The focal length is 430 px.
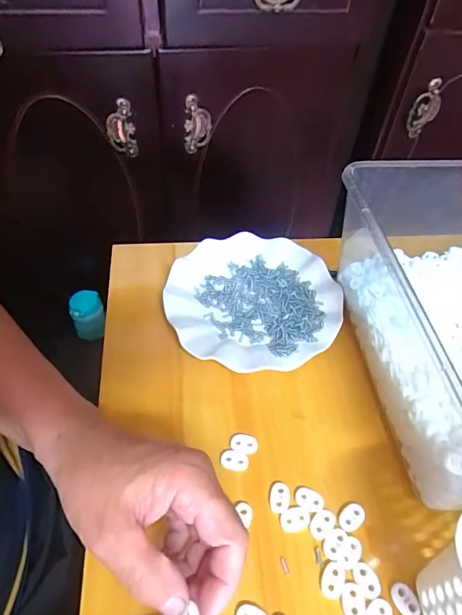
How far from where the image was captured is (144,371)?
1.362 ft

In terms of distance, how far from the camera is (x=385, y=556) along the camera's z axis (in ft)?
1.051

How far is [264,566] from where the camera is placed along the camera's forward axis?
312mm

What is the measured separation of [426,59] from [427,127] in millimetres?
124

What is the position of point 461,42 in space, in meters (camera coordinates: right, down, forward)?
(0.328, -0.377, 0.612)

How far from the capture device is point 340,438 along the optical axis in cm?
38.0

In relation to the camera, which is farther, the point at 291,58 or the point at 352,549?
the point at 291,58

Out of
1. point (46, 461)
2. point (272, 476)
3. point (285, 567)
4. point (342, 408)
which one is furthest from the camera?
point (342, 408)

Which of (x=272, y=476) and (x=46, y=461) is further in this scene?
(x=272, y=476)

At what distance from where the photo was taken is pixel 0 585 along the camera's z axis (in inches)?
13.41

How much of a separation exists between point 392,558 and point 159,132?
610 millimetres

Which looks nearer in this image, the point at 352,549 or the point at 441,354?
the point at 441,354

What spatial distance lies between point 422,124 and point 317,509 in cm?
62.5

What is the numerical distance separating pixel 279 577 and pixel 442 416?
0.170 meters

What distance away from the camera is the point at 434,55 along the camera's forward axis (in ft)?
2.004

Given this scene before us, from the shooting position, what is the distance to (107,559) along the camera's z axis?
0.736 ft

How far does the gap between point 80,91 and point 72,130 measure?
6.5 centimetres

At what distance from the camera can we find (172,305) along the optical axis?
0.440m

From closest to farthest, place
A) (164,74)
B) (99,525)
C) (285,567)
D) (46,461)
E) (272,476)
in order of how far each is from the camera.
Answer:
1. (99,525)
2. (46,461)
3. (285,567)
4. (272,476)
5. (164,74)

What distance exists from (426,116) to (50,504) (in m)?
0.733

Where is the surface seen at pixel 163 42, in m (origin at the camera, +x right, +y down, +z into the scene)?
(-0.089, -0.350, 0.569)

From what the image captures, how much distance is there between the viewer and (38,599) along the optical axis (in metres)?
0.338

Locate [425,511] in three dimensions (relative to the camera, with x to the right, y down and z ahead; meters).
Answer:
(0.155, 0.163, 0.343)
